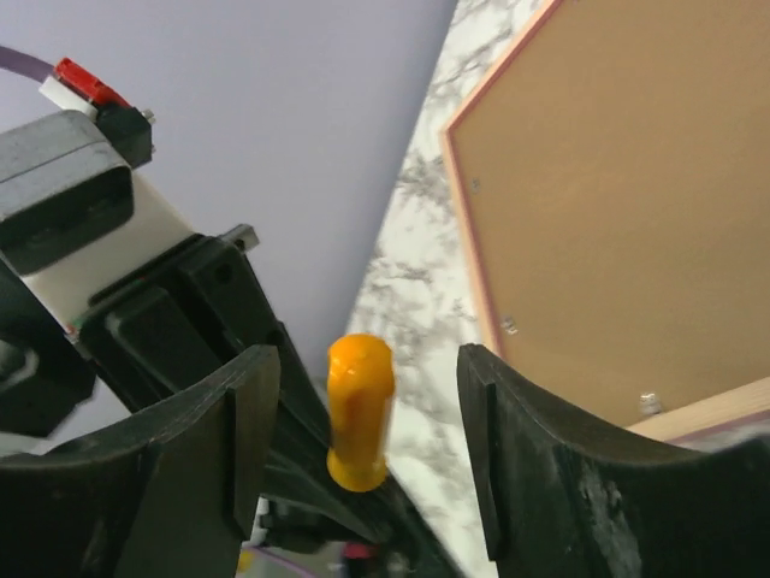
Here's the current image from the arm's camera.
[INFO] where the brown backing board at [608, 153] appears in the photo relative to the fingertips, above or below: above
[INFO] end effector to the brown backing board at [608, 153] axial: 0.251 m
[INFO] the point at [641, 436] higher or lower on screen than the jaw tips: lower
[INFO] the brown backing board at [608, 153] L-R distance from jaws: right 0.188 m
